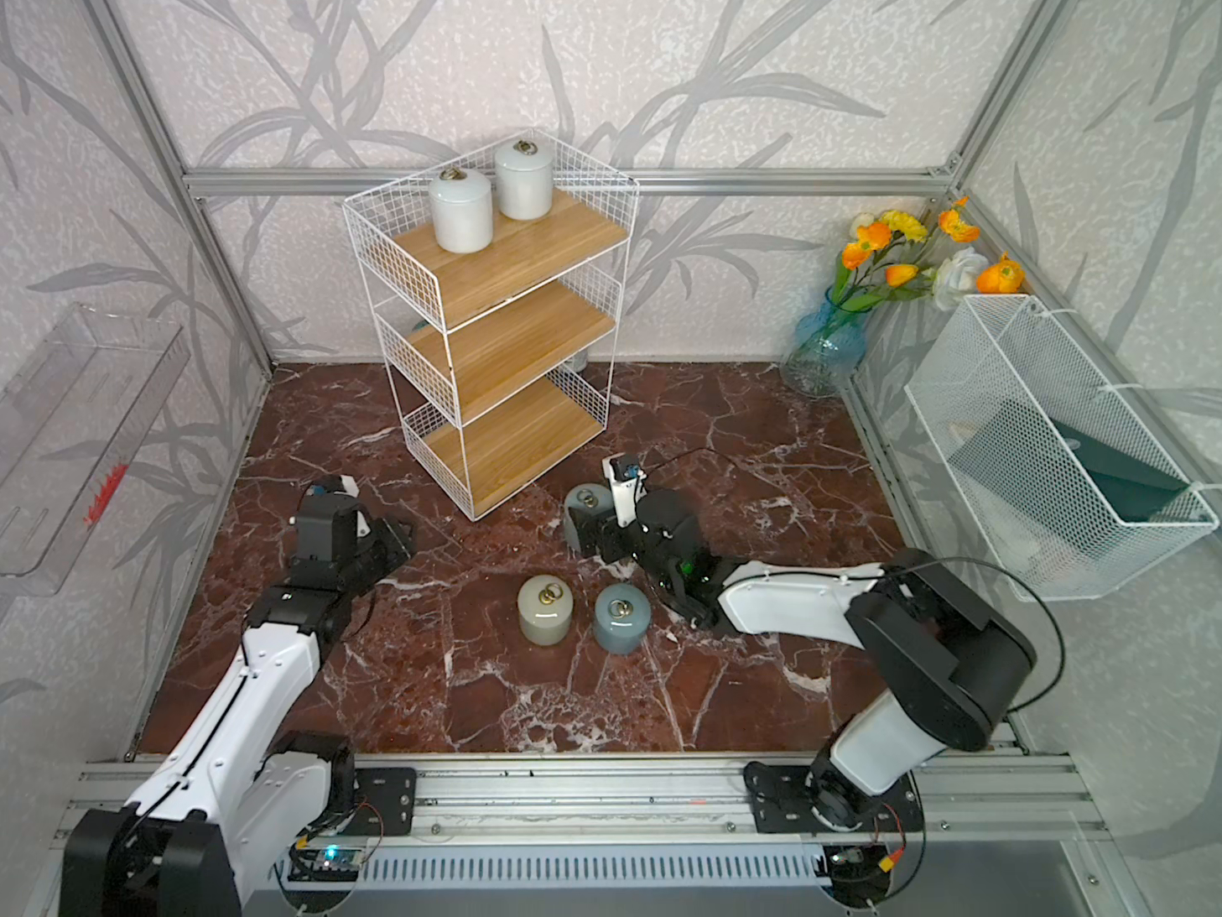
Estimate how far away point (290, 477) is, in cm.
106.4
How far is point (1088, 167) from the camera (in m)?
0.758
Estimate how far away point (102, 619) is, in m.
0.815
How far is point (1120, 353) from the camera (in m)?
0.717
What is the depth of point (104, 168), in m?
0.823
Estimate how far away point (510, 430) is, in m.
1.109
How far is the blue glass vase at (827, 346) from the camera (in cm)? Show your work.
Real size ≈ 19.9 cm
Endpoints: (803, 394), (851, 298)
Apparent size = √((851 - 803)² + (394 - 298)²) = 107 px
Focal length ≈ 620 px
Depth = focal length · real size / apparent size = 620 · 19.9 / 107 = 115.3 cm
